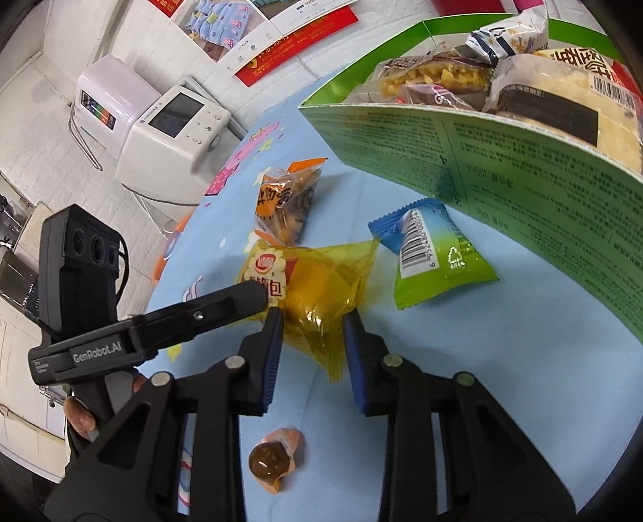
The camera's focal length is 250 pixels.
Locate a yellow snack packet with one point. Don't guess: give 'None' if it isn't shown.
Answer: (317, 281)
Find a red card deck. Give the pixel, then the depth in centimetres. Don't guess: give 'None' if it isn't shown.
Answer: None
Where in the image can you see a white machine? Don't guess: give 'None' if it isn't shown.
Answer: (160, 133)
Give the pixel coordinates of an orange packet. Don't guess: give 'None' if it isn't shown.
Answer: (285, 204)
